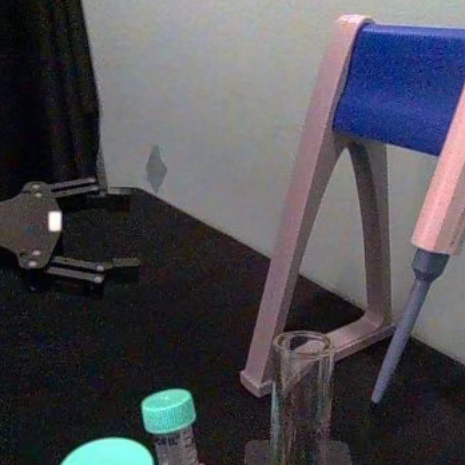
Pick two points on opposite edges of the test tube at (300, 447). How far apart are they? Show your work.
Real span ≈ 1.5 cm
Endpoints: (270, 447), (326, 448)
Apparent span = √((326 − 270)² + (448 − 447)²) = 56 px
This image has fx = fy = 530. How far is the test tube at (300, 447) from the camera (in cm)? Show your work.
Distance = focal length × real span / apparent span = 530 × 1.5 / 56 = 14.2 cm
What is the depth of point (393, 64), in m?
0.314
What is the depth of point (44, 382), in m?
0.430
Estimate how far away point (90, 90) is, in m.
0.907
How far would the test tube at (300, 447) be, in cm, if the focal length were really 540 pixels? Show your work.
Distance = focal length × real span / apparent span = 540 × 1.5 / 56 = 14.5 cm
